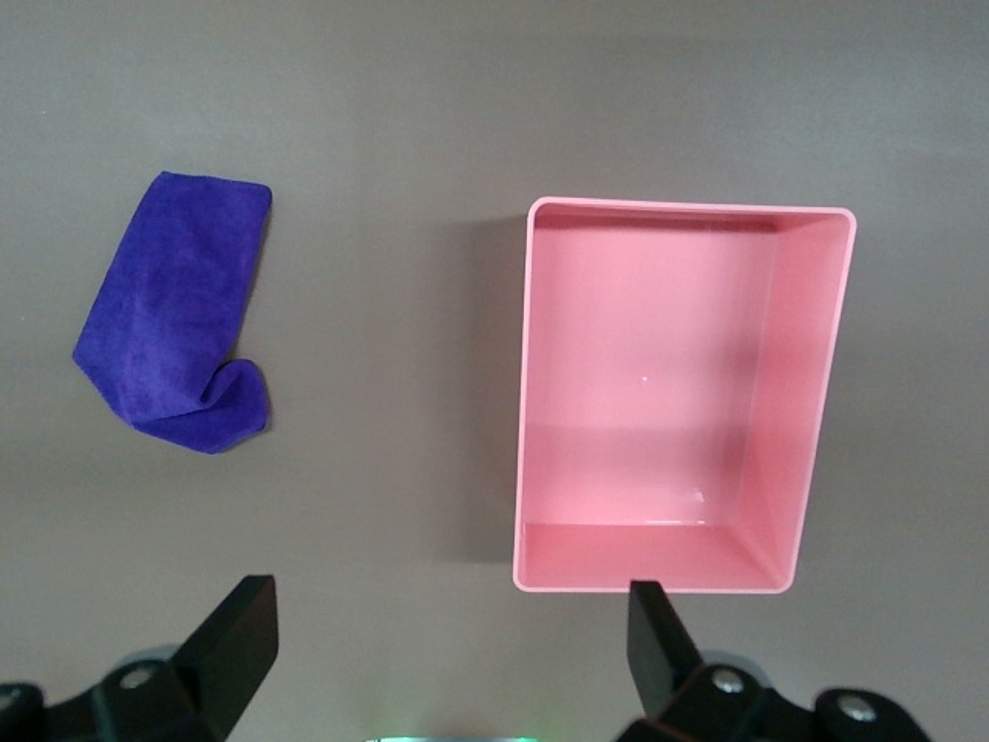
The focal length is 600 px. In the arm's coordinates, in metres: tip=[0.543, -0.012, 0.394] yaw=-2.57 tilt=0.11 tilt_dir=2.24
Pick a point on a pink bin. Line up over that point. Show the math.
Pink bin: at (682, 320)
Where the gripper would land: (477, 340)
Offset right in the picture ≈ 0.188 m
Offset up in the picture ≈ 0.017 m
Picture right, in the arm's axes = (cos(yaw), sin(yaw)) = (cos(-2.57), sin(-2.57)) = (-0.841, -0.541)
Picture up, in the arm's axes = (-sin(yaw), cos(yaw)) = (0.541, -0.841)
Move = offset right · picture right + offset up · picture up = 0.188 · (-0.841, -0.541) + 0.017 · (0.541, -0.841) = (-0.149, -0.116) m
Goal = tip + move = (0.543, -0.012) + (-0.149, -0.116) = (0.394, -0.128) m
Length of the move = √((-0.149)² + (-0.116)²) = 0.189 m
Already lined up (within 0.02 m)? 0.189 ≥ 0.02, so no
